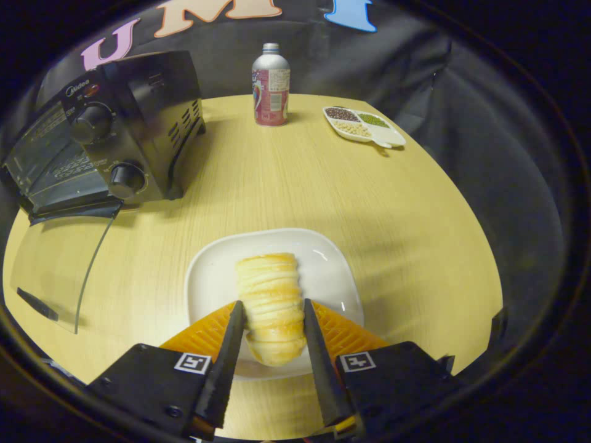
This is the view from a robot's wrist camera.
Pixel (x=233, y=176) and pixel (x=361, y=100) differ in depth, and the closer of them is pixel (x=233, y=176).
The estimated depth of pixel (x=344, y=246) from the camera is 201 mm.
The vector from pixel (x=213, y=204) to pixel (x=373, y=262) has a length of 189 mm.
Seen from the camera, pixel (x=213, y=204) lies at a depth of 215 mm.
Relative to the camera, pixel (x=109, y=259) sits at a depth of 156 mm.
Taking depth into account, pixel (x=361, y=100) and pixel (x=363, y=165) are 481 mm apart.
